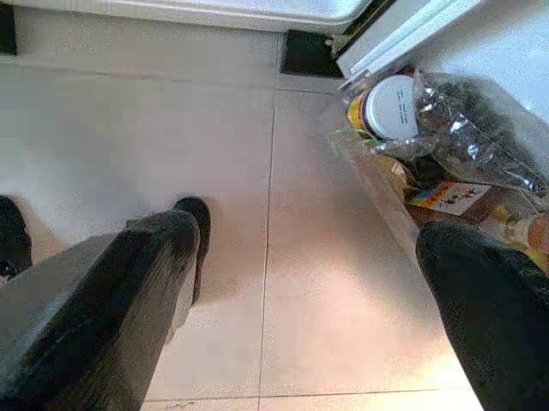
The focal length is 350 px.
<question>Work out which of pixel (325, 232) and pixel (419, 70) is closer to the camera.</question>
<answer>pixel (419, 70)</answer>
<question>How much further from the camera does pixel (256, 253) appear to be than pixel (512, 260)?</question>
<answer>approximately 57.8 centimeters</answer>
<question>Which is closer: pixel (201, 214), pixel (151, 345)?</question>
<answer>pixel (151, 345)</answer>
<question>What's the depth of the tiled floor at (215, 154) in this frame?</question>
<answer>approximately 61.0 centimeters</answer>
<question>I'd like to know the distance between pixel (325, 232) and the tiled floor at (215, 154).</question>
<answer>approximately 24.9 centimeters</answer>
